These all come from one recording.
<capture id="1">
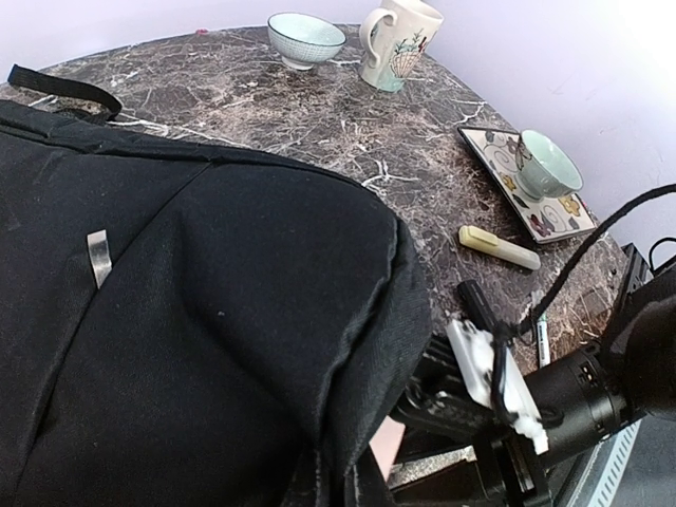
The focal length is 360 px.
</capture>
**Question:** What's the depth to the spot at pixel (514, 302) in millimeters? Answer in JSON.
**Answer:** {"answer_mm": 354}

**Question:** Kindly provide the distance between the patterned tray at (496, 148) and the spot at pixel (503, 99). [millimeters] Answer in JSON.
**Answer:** {"answer_mm": 262}

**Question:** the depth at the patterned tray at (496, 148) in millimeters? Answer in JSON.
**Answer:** {"answer_mm": 503}

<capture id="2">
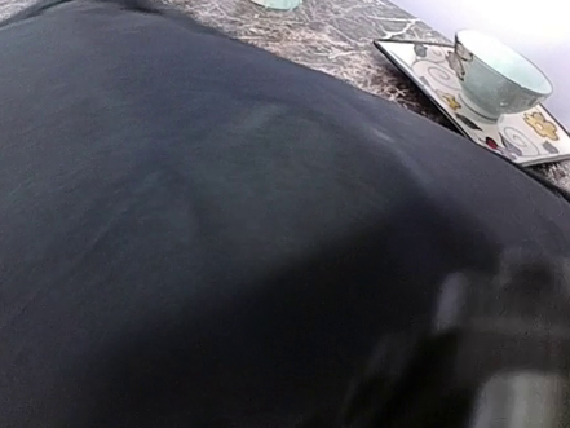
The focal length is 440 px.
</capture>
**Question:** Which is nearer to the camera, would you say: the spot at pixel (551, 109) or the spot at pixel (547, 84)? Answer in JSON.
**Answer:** {"answer": "spot at pixel (547, 84)"}

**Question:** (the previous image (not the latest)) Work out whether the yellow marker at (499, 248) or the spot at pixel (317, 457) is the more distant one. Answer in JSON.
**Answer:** {"answer": "yellow marker at (499, 248)"}

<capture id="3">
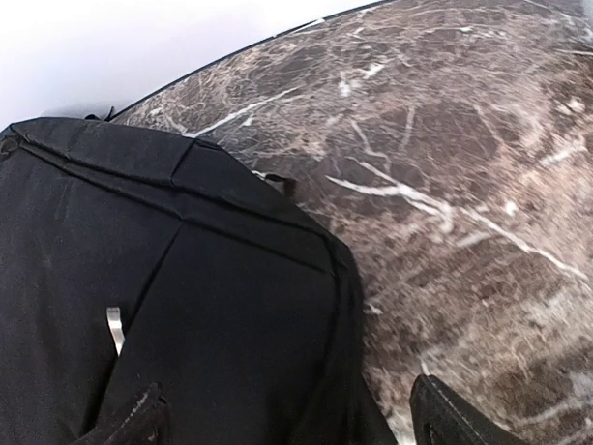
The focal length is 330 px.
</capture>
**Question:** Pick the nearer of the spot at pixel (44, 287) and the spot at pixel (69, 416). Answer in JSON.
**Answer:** {"answer": "spot at pixel (69, 416)"}

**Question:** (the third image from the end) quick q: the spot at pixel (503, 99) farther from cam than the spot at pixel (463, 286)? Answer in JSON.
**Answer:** {"answer": true}

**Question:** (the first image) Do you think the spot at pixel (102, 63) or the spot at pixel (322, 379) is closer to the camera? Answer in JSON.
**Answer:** {"answer": "spot at pixel (322, 379)"}

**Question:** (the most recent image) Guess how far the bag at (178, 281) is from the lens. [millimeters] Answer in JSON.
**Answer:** {"answer_mm": 161}

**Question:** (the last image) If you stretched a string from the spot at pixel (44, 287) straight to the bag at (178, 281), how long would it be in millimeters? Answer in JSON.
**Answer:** {"answer_mm": 115}

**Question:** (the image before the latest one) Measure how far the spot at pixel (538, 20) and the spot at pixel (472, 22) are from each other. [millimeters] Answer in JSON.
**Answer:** {"answer_mm": 114}

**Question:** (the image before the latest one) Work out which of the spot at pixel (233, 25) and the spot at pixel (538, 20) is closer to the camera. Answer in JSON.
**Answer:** {"answer": "spot at pixel (233, 25)"}

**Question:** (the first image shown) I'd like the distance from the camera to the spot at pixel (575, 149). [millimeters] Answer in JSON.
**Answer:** {"answer_mm": 586}

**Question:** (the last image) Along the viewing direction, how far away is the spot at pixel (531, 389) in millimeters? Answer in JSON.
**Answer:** {"answer_mm": 126}

